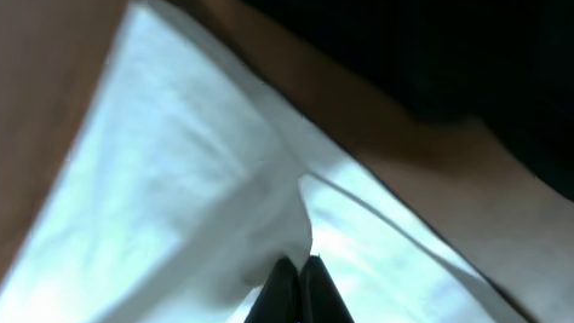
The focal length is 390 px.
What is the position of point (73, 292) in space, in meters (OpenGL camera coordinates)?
(-0.111, -0.068, -0.210)

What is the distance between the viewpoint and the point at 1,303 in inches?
9.33

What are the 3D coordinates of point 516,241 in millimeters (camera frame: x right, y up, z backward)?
(73, -25, -123)

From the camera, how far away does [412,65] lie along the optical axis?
12.3 centimetres

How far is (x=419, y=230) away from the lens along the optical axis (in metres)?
0.135

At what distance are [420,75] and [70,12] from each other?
0.527 ft

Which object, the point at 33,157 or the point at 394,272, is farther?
the point at 33,157

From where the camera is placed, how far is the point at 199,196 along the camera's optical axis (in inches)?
6.60

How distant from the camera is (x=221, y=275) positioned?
17.1cm

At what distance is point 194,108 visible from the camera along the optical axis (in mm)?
161

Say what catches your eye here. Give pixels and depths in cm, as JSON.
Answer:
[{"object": "white cloth", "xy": [158, 230], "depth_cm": 17.9}]

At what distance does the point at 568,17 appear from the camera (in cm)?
10.3

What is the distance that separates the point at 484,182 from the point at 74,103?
18.1cm

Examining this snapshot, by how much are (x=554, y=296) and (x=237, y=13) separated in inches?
5.73

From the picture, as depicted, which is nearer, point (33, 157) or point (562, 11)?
point (562, 11)

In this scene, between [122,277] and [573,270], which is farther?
[122,277]

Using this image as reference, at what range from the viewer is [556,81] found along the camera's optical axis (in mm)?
108

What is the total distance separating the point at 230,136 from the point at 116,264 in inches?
3.60
